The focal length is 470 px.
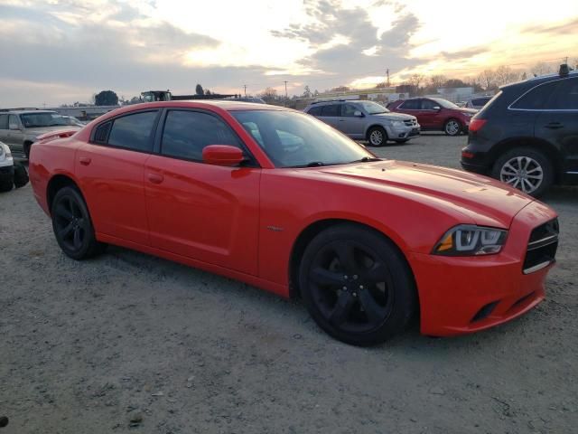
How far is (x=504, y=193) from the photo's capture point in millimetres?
3260

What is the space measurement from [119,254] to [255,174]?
230 cm

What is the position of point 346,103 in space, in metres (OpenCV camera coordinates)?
(2.02, -4.00, 16.75)

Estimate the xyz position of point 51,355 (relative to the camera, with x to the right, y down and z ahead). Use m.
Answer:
(-1.46, 0.85, 2.92)

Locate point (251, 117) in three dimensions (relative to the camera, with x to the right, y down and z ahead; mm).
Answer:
(-295, -786, 3734)

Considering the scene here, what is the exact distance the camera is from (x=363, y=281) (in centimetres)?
284

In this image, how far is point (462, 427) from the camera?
2.19 meters

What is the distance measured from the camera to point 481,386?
2496 mm

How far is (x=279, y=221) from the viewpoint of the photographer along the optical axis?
311 cm

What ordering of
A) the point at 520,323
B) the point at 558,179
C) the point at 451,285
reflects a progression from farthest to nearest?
the point at 558,179
the point at 520,323
the point at 451,285

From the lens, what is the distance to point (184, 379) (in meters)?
2.62

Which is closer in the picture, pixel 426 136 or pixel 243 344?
pixel 243 344

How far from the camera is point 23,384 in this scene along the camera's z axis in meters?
2.62

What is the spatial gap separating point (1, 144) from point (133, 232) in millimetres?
6659

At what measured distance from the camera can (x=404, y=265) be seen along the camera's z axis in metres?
2.67

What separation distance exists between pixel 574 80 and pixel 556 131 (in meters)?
0.71

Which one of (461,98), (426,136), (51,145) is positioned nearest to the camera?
(51,145)

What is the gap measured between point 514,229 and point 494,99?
15.7ft

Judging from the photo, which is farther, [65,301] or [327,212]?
[65,301]

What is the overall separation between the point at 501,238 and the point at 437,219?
40 centimetres

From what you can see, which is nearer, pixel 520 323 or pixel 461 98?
pixel 520 323

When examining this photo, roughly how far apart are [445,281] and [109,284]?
9.29 ft

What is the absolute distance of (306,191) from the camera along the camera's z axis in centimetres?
302
